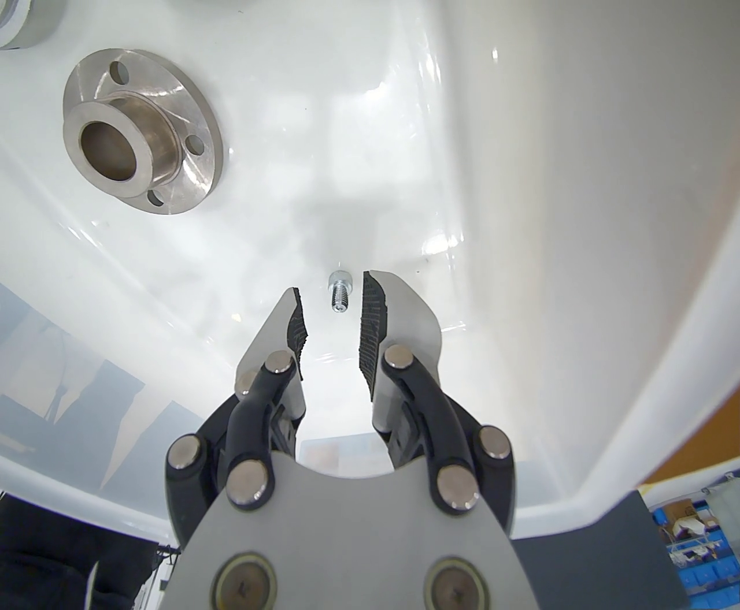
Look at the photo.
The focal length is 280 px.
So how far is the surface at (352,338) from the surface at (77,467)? 5.6 inches
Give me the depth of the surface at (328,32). 3.2 inches
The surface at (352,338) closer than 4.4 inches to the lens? no
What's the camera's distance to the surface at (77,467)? 4.5 inches
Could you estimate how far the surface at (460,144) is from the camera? 4.0 inches
